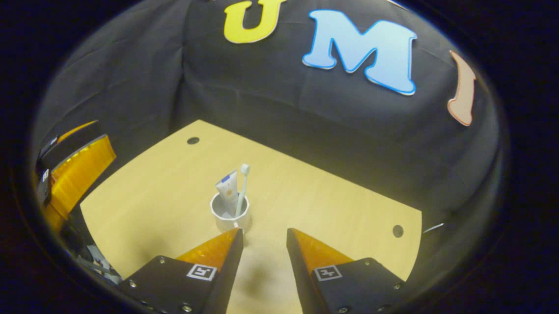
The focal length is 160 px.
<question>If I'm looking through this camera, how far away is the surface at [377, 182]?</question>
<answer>Roughly 127 cm</answer>
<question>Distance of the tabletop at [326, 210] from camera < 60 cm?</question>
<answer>No</answer>
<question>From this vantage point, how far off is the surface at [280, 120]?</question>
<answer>Roughly 128 cm</answer>
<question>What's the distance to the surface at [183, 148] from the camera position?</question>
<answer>Roughly 115 cm</answer>
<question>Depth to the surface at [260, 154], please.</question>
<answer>Roughly 118 cm</answer>
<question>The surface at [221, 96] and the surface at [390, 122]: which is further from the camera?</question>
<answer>The surface at [221, 96]</answer>
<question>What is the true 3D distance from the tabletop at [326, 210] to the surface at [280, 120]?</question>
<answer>Roughly 84 cm</answer>
